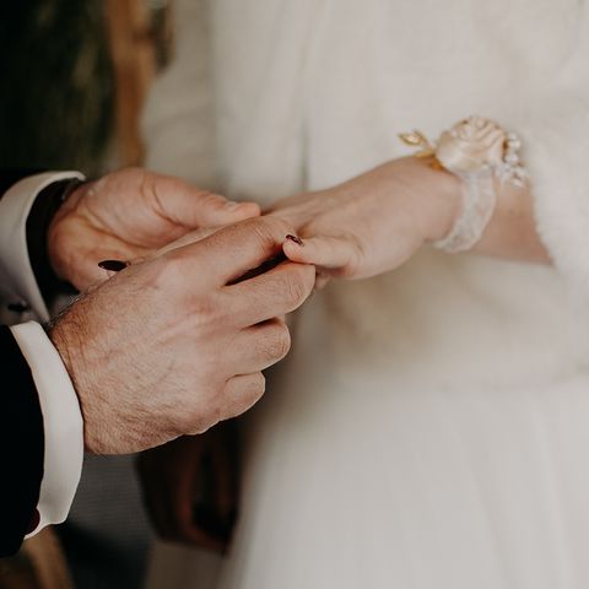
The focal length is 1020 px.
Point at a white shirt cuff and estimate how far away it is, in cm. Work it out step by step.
Location: (55, 425)
Edge pixels: (38, 324), (63, 520)
Apparent span = sqrt((63 - 38)^2 + (520 - 324)^2) = 198 px
Real span ≈ 9.6 cm
Distance = focal length * real span / apparent span = 1020 * 9.6 / 198 = 49.5 cm
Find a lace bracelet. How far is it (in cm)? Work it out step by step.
Location: (475, 172)
Edge pixels: (470, 248), (475, 117)
Apparent span = sqrt((475 - 470)^2 + (248 - 117)^2) = 131 px
Real span ≈ 7.3 cm
Distance = focal length * real span / apparent span = 1020 * 7.3 / 131 = 56.8 cm
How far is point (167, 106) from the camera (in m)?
0.721
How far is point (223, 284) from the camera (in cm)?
49.2
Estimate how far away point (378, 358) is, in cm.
67.0
